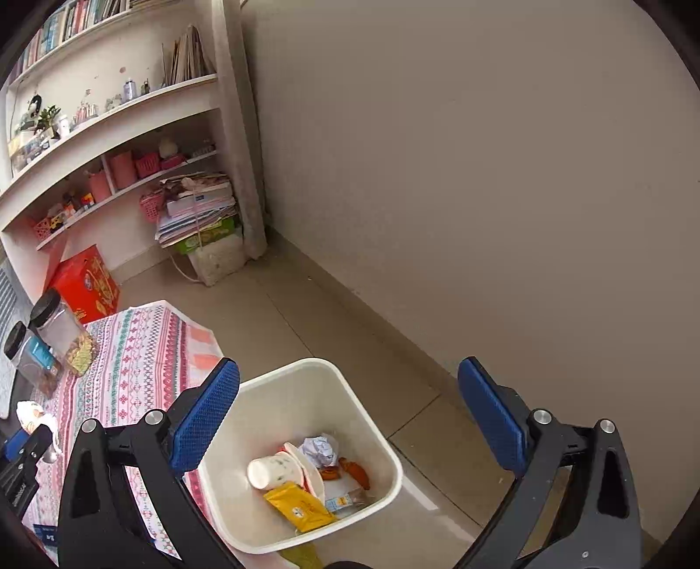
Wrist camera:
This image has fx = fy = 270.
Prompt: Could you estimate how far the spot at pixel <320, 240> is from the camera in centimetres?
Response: That's 76.7 cm.

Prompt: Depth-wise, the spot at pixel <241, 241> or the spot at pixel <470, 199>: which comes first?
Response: The spot at pixel <470, 199> is nearer the lens.

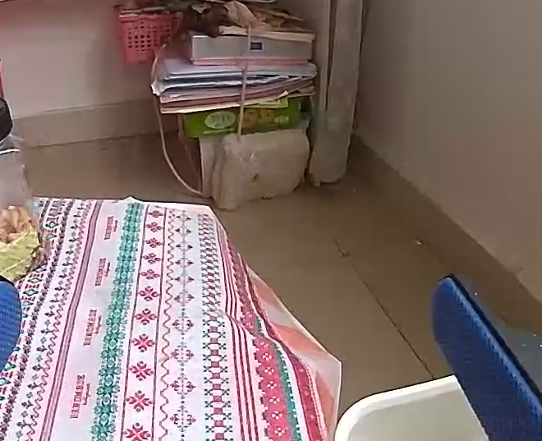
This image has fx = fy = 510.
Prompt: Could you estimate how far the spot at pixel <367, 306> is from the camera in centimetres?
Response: That's 82.4 cm.

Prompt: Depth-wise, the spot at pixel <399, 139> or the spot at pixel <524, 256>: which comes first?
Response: The spot at pixel <524, 256> is nearer the lens.

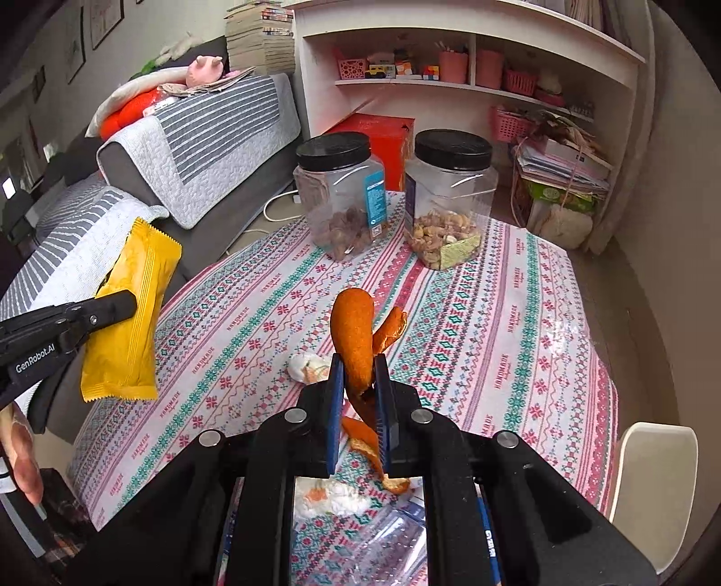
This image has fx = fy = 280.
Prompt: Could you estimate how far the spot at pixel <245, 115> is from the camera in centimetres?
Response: That's 68.2 cm.

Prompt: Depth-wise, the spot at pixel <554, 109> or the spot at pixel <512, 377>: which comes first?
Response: The spot at pixel <512, 377> is nearer the lens.

